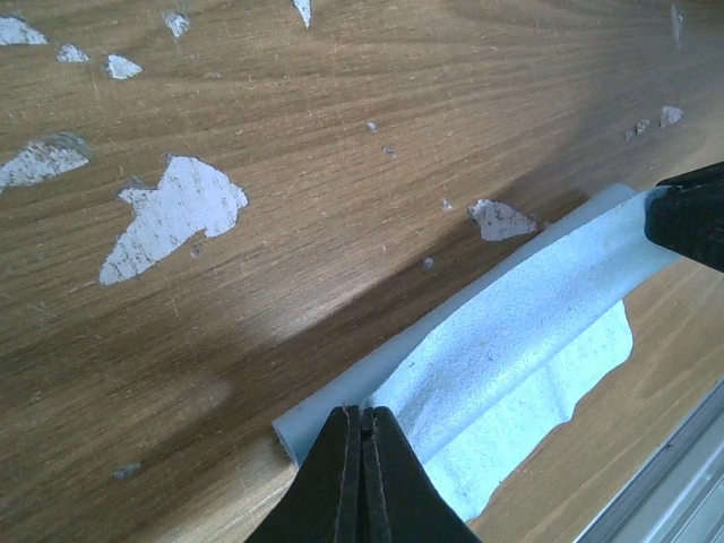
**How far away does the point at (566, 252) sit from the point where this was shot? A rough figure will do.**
In this image, the depth of the point at (566, 252) is roughly 5 inches.

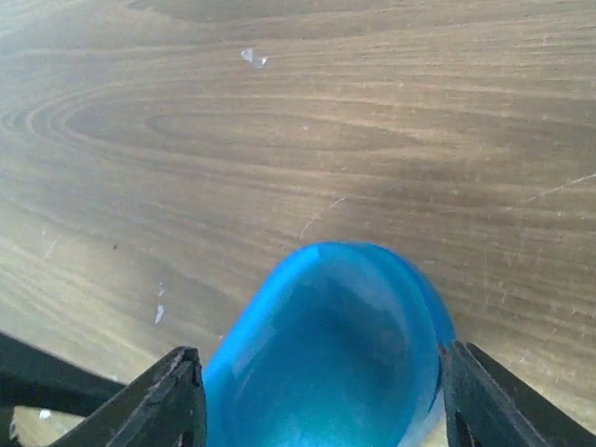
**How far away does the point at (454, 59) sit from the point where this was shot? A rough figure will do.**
In this image, the depth of the point at (454, 59) is roughly 6 inches.

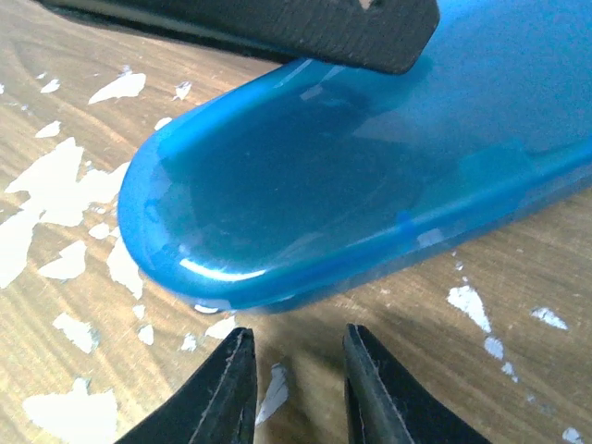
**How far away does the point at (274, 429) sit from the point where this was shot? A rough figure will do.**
In this image, the depth of the point at (274, 429) is roughly 4 inches.

